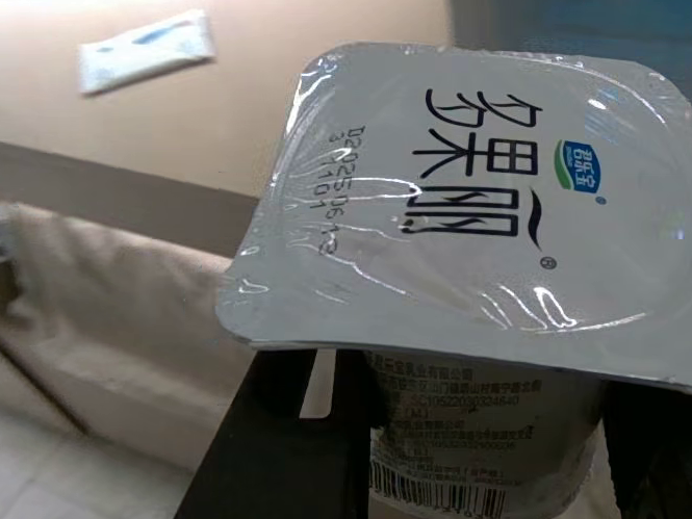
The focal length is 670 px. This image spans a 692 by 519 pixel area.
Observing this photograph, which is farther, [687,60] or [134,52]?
[134,52]

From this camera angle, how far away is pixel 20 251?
3.615 ft

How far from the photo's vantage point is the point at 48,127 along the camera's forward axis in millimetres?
626

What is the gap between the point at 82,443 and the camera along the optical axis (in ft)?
4.849

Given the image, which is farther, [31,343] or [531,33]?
[31,343]

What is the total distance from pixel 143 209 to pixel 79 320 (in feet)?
1.908

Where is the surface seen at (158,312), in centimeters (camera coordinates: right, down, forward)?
(-27.0, 7.7, 101.2)

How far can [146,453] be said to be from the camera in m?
1.404

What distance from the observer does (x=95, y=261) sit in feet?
3.434

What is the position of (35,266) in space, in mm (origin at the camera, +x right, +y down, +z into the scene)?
(-482, 11, 1106)

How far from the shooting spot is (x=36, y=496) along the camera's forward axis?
1.428 metres

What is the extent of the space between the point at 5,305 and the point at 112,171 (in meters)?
0.742

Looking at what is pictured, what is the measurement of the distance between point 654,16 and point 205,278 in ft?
2.102

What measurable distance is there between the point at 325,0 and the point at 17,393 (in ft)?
3.544

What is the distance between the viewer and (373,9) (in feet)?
2.155

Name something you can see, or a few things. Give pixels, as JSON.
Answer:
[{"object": "cup", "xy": [480, 197]}]

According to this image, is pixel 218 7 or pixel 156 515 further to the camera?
pixel 156 515

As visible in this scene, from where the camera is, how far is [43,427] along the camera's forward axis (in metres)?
1.524
